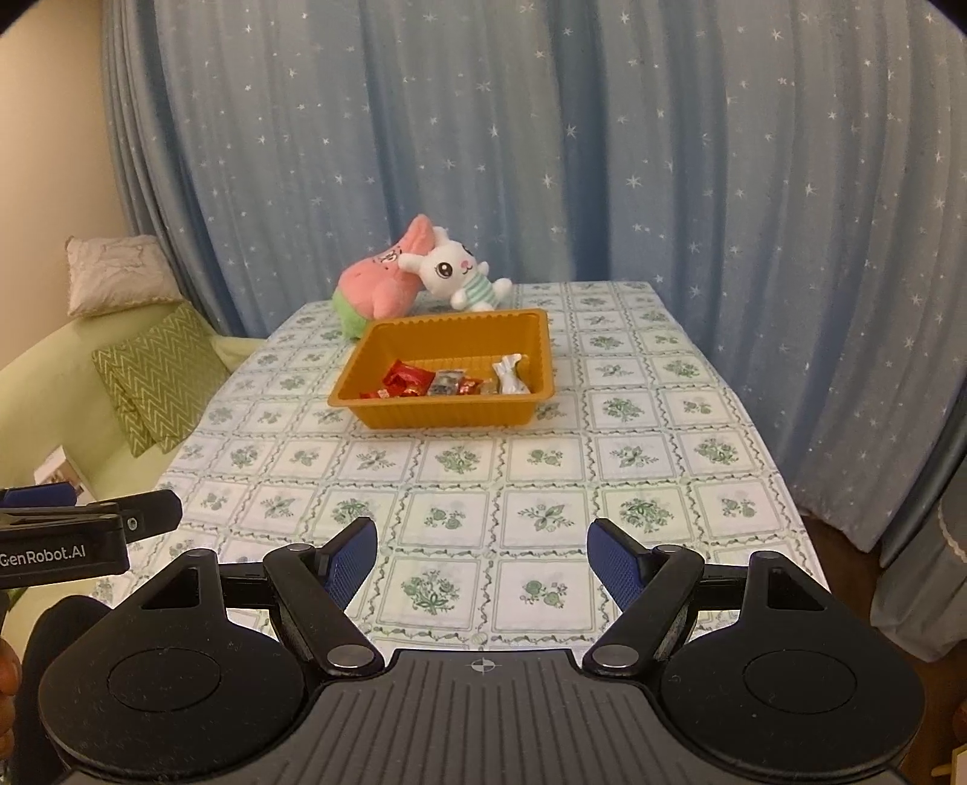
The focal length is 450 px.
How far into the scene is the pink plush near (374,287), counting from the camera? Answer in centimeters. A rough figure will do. 73
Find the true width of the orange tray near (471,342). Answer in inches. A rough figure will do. 11
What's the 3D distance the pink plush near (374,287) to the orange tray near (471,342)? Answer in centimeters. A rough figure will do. 20
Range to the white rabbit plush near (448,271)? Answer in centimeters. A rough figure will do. 75
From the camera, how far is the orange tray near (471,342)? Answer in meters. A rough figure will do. 0.68
